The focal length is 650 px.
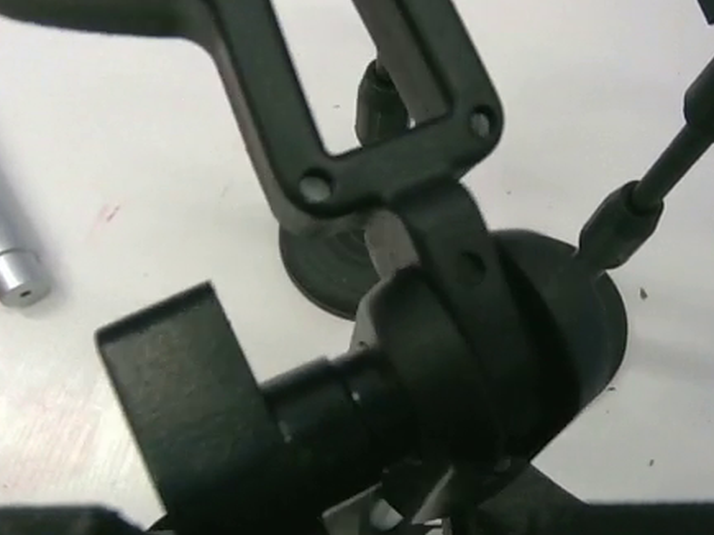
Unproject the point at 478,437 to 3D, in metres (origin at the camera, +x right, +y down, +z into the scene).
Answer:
(0.016, 0.022, 0.083)

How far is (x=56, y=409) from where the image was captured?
356 mm

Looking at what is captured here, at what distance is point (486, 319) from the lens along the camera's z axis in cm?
8.6

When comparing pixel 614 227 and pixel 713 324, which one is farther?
pixel 713 324

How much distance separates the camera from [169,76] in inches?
17.57

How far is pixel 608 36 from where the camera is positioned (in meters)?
0.478

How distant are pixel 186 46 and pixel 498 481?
432 millimetres

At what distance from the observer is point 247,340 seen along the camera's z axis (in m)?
0.374

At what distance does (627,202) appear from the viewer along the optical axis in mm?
246

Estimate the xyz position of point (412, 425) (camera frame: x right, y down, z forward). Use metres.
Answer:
(0.007, 0.021, 0.084)

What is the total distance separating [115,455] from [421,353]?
1.008 ft

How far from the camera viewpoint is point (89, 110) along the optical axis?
1.420 feet

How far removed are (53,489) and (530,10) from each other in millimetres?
445

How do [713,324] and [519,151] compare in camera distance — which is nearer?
[713,324]

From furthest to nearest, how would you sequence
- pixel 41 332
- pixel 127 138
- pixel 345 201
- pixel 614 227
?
pixel 127 138, pixel 41 332, pixel 614 227, pixel 345 201

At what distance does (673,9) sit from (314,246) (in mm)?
351

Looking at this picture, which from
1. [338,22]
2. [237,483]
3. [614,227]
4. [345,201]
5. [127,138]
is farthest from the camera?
[338,22]

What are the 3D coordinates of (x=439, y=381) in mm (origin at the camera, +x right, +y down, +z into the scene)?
(11, 15, 84)

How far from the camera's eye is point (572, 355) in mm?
84

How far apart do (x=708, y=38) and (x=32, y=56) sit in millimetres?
484

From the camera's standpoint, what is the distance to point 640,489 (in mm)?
344

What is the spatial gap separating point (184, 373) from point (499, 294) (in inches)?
1.66

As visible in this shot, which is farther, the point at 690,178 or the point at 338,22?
the point at 338,22
